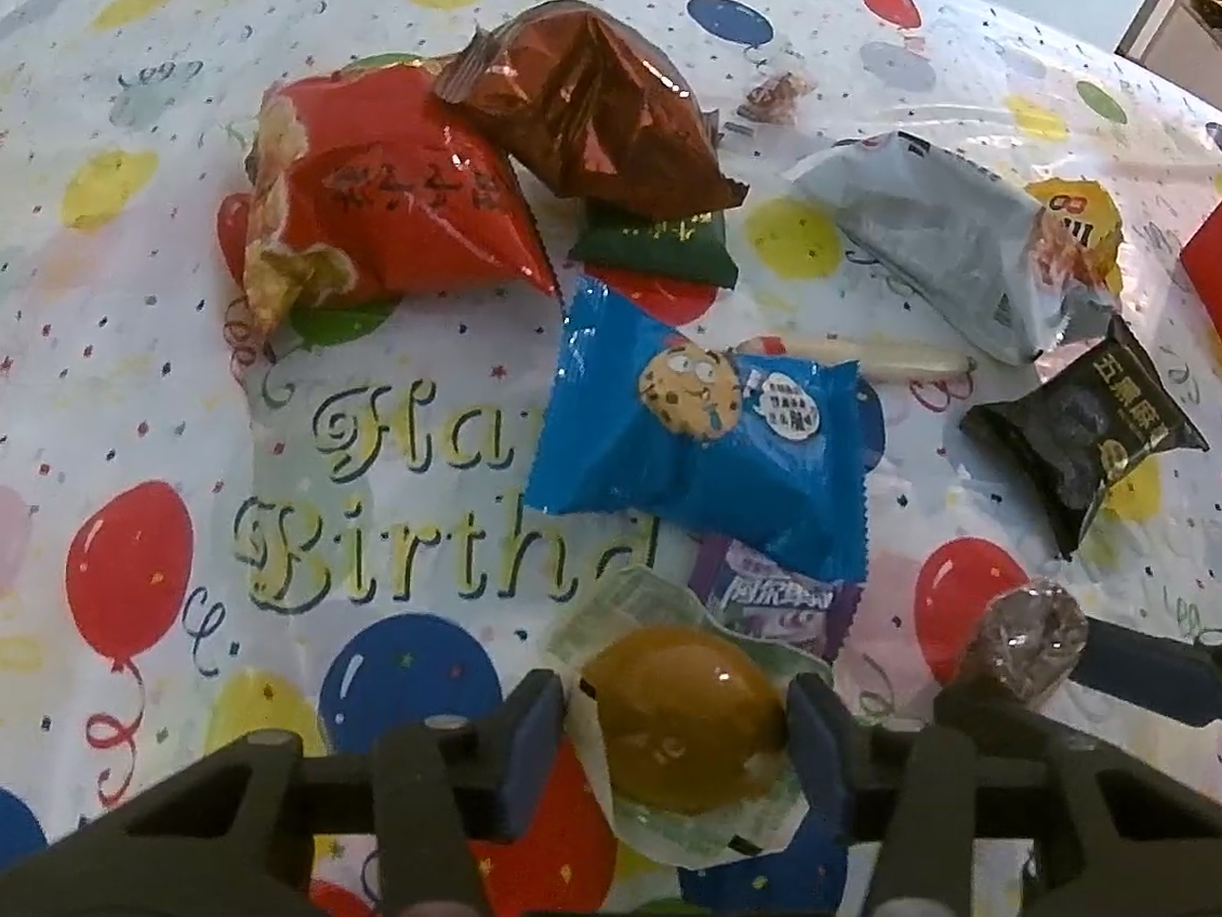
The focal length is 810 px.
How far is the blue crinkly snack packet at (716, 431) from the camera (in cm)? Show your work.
Real size ~ 7.9 cm
Edges: (552, 391), (862, 468)
Size in pixels = sqrt((862 - 552)**2 + (468 - 391)**2) = 319 px
Distance = focal length * real size / size in pixels = 810 * 7.9 / 319 = 20.1 cm
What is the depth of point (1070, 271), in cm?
23.0
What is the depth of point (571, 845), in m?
0.158
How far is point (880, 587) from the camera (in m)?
0.207
